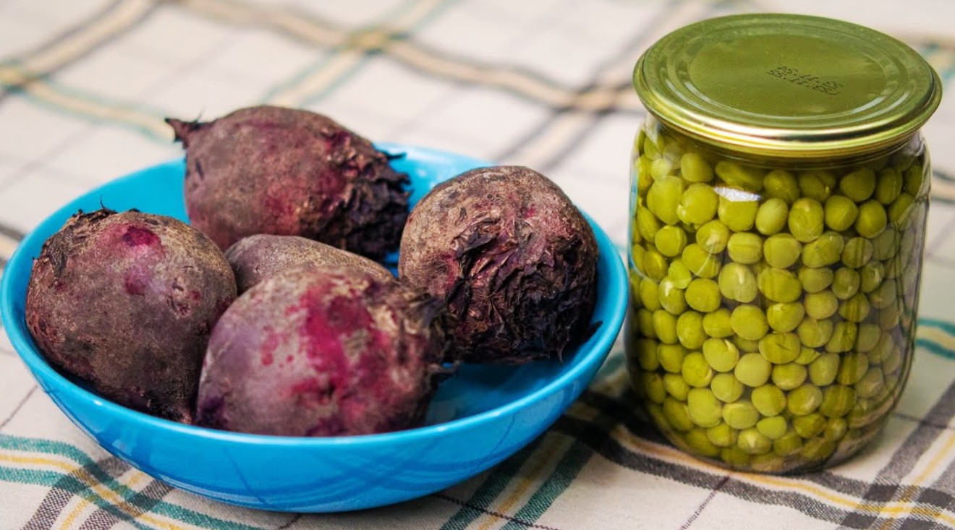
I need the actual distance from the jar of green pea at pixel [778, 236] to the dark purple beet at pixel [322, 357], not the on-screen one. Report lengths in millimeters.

Close to 137 millimeters.

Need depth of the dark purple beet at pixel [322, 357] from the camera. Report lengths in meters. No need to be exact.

That's 0.46 meters.

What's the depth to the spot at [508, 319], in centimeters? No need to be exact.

Somewhere near 51 centimeters.

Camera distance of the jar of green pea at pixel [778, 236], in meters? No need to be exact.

0.50 meters.

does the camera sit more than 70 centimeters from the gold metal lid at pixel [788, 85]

No

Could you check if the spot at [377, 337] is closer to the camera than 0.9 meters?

Yes

